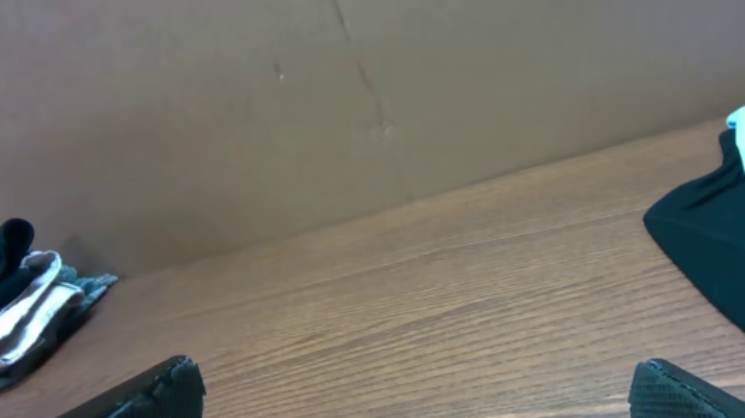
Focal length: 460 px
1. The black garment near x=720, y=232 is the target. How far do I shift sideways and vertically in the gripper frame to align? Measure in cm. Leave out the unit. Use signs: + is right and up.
(24.0, -9.2)
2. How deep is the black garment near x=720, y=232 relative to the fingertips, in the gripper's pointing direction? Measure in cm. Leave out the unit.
25.2
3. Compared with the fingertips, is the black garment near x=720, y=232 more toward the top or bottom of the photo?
top
